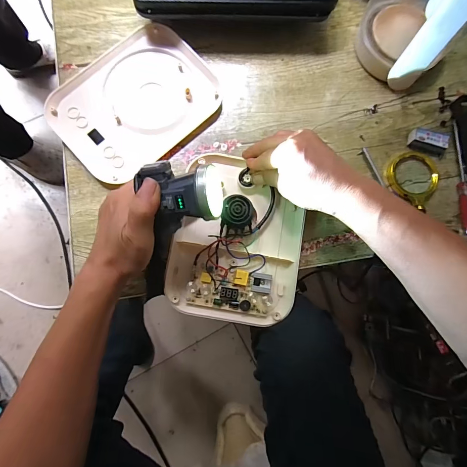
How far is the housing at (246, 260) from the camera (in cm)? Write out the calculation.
Opposite edges: (240, 156), (210, 318)
Physical size ≈ 21.6 cm
Size in pixels = sqrt((240 - 210)^2 + (318 - 156)^2) = 165 px
Focal length ≈ 300 px
Depth = focal length * physical size / size in pixels = 300 * 21.6 / 165 = 39.3 cm
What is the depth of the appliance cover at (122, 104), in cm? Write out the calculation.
Opposite edges: (72, 153), (201, 57)
Physical size ≈ 22.9 cm
Size in pixels = sqrt((201 - 72)^2 + (153 - 57)^2) = 161 px
Depth = focal length * physical size / size in pixels = 300 * 22.9 / 161 = 42.7 cm
